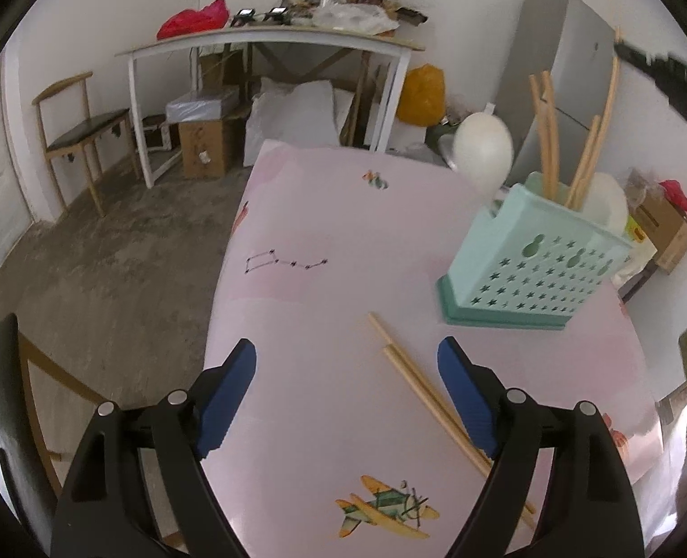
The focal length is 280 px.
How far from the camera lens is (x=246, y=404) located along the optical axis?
0.557 feet

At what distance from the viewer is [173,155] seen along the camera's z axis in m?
1.246

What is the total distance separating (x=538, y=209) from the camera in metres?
0.146

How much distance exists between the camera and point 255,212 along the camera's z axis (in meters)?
0.312

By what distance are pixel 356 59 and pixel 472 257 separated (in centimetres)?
181.5

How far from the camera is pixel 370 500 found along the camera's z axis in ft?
0.448

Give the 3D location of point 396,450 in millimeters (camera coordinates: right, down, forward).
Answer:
(36, 119, 163)

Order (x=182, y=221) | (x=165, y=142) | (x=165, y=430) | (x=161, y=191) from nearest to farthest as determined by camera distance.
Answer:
(x=165, y=430)
(x=182, y=221)
(x=161, y=191)
(x=165, y=142)

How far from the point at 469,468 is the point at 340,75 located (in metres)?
1.963

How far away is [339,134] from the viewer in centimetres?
135.5

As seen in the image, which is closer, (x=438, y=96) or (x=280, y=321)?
(x=280, y=321)

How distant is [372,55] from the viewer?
1433 millimetres

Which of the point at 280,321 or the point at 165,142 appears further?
the point at 165,142

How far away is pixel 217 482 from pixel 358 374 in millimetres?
131

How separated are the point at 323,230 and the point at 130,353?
0.700 m

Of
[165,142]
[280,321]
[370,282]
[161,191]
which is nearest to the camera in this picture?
[280,321]

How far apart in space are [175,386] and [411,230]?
65.7 cm

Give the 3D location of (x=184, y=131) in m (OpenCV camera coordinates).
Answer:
(-0.734, -0.671, 0.982)

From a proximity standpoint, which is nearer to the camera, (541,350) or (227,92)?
(541,350)

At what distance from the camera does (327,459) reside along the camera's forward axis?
153mm

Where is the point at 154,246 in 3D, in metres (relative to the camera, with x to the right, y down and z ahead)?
(-0.703, -0.116, 0.849)

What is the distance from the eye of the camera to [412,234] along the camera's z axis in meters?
0.323

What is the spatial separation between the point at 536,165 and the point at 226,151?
6.254 ft
